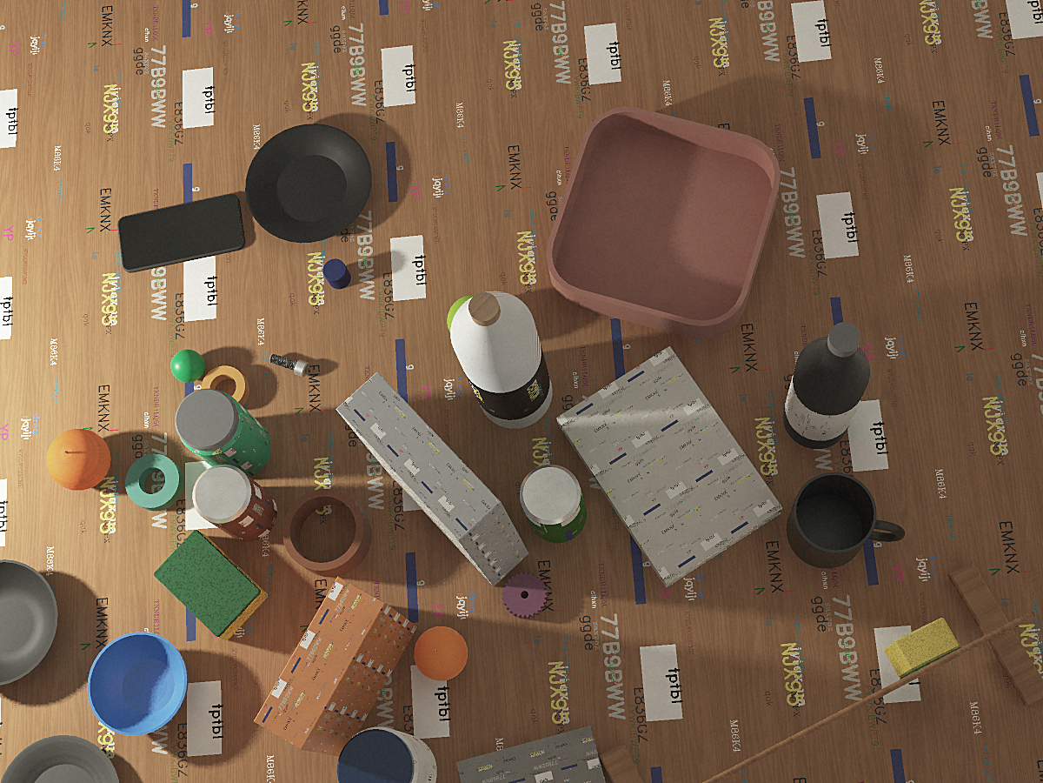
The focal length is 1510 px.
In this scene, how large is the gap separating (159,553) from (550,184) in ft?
2.107

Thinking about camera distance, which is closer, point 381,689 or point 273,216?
point 381,689

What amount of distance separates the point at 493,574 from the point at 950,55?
84.3 cm

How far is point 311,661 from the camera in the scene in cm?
151.2

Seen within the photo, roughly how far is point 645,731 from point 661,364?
413mm

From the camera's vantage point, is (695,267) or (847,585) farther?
(695,267)

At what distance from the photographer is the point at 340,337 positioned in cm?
181.8

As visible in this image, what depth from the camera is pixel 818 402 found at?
5.082ft

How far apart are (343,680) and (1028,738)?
734 mm

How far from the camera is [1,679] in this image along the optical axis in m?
1.719

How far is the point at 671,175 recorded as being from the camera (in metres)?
1.831

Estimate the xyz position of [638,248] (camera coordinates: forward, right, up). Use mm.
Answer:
(1809, 140, 171)

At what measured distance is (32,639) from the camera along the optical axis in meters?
1.750

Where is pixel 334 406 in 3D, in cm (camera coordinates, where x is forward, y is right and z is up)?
(179.5, -22.3, -1.8)

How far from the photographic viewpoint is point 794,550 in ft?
5.529

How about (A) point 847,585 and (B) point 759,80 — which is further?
(B) point 759,80

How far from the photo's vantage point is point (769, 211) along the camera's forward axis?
1755 millimetres
